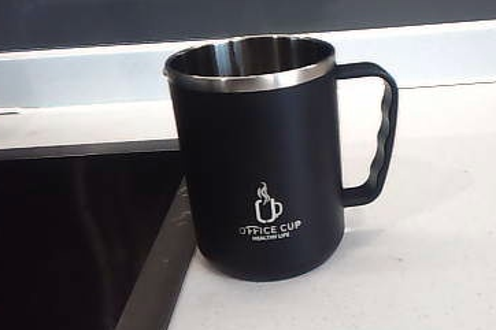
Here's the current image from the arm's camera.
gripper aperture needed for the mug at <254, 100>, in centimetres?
11.2 cm

